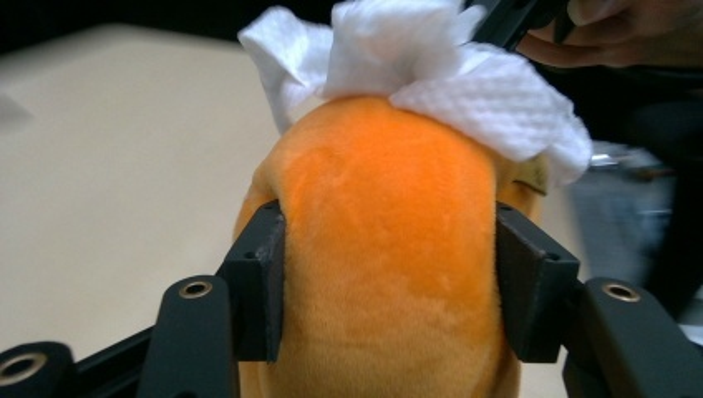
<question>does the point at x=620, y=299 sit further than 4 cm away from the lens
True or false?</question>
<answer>True.</answer>
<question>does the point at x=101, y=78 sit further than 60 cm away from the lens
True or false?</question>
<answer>False.</answer>
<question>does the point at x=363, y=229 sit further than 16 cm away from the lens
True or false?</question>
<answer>False.</answer>
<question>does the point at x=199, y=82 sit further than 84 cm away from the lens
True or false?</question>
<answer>False.</answer>
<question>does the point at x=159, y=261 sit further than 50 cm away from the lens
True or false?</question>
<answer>False.</answer>
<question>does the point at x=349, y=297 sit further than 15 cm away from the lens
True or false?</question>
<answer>False.</answer>
